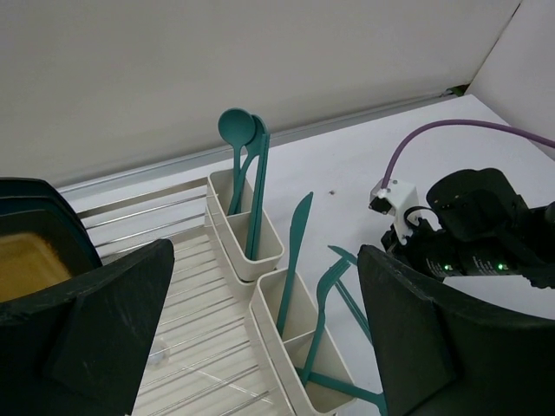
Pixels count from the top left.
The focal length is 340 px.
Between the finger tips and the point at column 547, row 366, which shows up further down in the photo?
The point at column 547, row 366 is further down in the photo.
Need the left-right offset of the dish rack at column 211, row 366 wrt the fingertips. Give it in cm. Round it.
That's 8 centimetres to the left.
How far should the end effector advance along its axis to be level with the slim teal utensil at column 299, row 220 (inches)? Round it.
Around 4 inches to go.
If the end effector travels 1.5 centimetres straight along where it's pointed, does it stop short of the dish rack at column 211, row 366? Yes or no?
Yes.
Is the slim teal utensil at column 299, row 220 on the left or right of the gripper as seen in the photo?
Right, that's it.
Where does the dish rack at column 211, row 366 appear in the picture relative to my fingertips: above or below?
In the picture, the dish rack at column 211, row 366 is below the fingertips.
